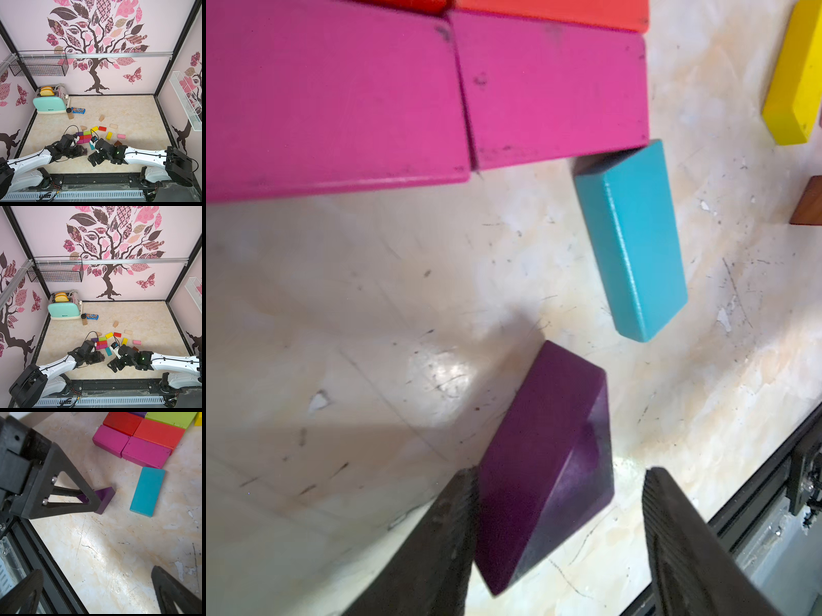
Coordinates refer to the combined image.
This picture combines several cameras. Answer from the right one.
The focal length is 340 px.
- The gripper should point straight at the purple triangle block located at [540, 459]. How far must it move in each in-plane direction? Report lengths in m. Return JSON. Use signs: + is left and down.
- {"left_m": 0.004, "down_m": -0.007}
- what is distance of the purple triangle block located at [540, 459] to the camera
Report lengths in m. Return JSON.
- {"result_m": 0.096}
